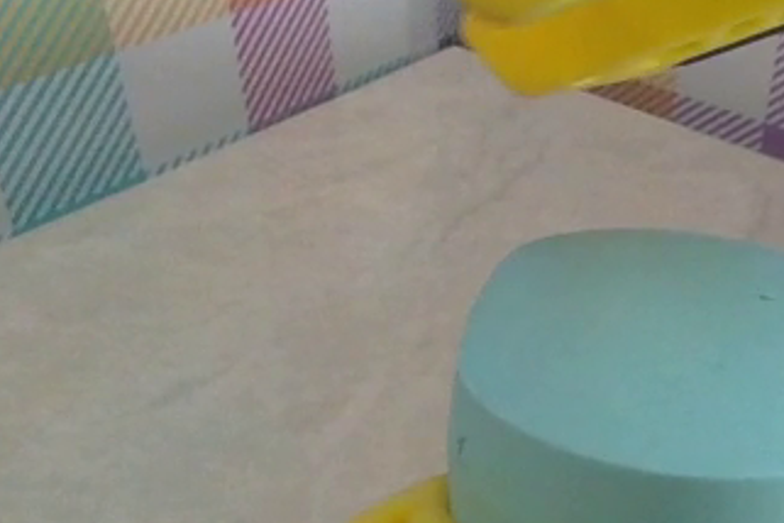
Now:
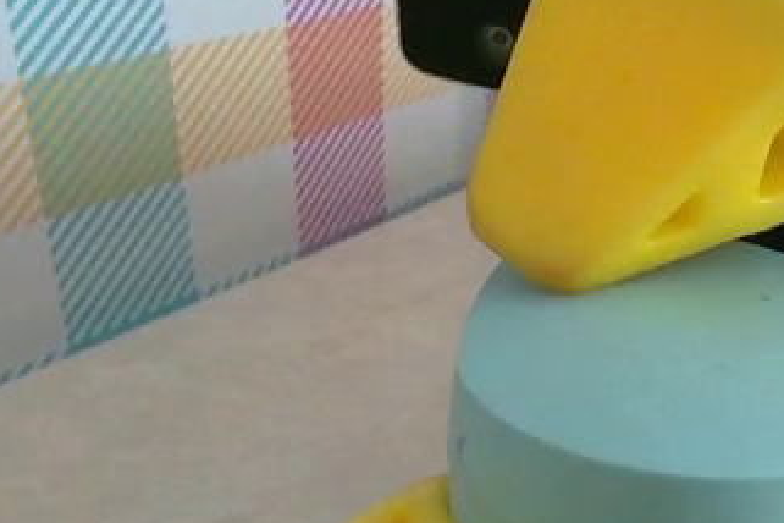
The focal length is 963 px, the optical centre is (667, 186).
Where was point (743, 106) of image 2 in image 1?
moved
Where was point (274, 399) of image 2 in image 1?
[229, 268]
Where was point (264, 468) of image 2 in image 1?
[222, 331]
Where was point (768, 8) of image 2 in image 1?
moved
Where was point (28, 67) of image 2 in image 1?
out of view
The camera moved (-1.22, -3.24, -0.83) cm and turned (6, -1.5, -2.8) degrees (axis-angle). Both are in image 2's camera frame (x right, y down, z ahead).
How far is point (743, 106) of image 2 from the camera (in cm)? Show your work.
In image 1: it moved, so can't triangulate
Depth by eye: about 8.3 cm
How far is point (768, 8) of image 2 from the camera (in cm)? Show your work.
In image 1: it moved, so can't triangulate
Depth by eye: about 8.4 cm
